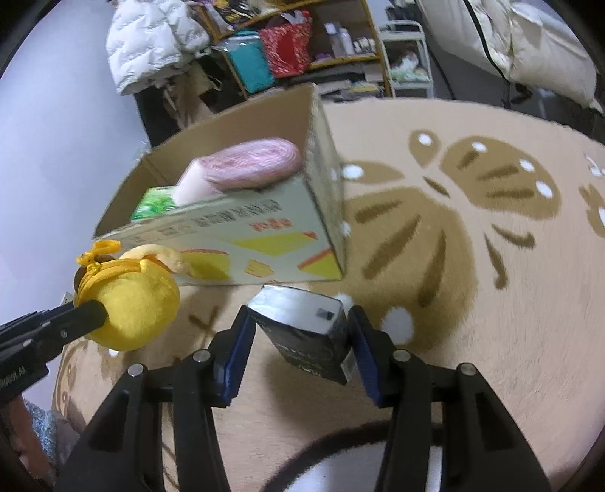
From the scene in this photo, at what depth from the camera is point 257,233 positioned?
14.1cm

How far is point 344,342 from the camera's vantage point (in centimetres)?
10.3

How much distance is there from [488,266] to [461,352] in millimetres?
76

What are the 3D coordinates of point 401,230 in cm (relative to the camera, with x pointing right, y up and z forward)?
(9.0, 1.9, 19.5)

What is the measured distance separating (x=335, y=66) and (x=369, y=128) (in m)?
0.819

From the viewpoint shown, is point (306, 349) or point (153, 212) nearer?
point (306, 349)

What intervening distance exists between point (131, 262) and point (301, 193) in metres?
0.116

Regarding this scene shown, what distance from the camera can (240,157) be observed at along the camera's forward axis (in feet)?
0.309

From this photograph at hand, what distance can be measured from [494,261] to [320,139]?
0.172m

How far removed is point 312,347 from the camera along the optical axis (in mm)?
103

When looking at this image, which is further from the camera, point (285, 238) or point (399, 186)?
point (399, 186)

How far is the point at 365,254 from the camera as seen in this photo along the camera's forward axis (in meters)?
0.195

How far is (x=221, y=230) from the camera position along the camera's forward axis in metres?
0.139

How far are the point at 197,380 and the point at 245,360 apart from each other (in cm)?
3.0

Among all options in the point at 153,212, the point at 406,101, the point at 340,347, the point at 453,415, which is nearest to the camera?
the point at 453,415

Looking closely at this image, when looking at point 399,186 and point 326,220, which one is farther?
point 399,186

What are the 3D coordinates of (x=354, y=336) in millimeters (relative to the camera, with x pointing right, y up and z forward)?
(25, -40, 102)

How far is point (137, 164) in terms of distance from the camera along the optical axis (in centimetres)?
23.8

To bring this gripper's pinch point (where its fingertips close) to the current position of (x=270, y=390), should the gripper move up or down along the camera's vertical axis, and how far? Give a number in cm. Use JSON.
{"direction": "down", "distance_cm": 7.0}

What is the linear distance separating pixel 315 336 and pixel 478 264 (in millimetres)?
155

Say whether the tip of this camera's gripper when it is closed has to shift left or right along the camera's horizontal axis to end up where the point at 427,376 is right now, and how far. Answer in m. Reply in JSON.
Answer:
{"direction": "right", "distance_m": 0.042}

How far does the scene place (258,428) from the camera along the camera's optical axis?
0.138 metres

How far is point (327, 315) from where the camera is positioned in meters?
0.095

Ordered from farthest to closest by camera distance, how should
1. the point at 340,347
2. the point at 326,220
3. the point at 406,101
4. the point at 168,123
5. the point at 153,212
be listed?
the point at 168,123 → the point at 406,101 → the point at 153,212 → the point at 326,220 → the point at 340,347

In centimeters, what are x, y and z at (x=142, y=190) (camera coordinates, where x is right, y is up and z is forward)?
(-21.0, 8.1, 24.8)

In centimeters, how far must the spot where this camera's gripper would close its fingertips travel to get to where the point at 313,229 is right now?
5.0

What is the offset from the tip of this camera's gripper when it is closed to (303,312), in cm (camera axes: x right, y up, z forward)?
(0.0, 1.0, -3.0)
